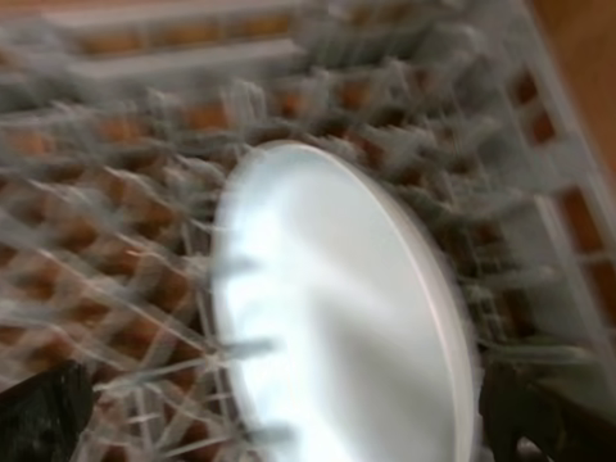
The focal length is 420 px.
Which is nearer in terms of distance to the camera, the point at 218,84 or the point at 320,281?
the point at 320,281

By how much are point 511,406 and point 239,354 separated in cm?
21.2

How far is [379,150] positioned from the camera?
1.183ft

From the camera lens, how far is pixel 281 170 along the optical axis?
0.223 meters

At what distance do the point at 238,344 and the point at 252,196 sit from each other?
0.101 meters

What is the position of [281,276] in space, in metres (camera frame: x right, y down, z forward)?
(-0.017, 0.028, 0.257)

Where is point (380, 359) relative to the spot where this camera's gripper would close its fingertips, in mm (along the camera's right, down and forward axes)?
(40, 27, 105)

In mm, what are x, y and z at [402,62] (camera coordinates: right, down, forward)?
(82, -147, 367)

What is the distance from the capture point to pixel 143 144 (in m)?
0.311

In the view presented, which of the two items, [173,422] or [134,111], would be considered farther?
[134,111]

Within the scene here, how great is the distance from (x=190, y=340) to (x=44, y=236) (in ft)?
0.412

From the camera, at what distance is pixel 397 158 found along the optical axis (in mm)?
363

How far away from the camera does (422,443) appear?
0.570 feet

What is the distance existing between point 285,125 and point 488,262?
200mm

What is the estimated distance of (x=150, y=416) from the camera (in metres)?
0.268

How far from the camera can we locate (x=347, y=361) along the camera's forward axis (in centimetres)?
22.0

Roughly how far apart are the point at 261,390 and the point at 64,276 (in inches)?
6.13

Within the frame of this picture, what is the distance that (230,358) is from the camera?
28.1 centimetres

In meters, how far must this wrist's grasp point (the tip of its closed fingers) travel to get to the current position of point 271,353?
0.176

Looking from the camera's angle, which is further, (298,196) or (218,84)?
(218,84)

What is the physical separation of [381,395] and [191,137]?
0.230m

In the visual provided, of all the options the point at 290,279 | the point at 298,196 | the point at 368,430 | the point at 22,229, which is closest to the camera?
the point at 368,430

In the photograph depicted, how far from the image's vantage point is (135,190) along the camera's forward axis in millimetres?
302

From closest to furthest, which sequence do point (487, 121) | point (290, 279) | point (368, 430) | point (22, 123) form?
point (368, 430) → point (290, 279) → point (22, 123) → point (487, 121)

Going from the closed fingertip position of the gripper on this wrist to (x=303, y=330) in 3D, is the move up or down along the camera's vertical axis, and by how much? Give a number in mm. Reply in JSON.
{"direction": "down", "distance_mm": 24}

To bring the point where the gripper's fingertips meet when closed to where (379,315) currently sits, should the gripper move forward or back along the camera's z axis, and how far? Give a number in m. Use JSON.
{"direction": "forward", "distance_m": 0.104}

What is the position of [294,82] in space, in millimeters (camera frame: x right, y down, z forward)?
(-11, -122, 341)
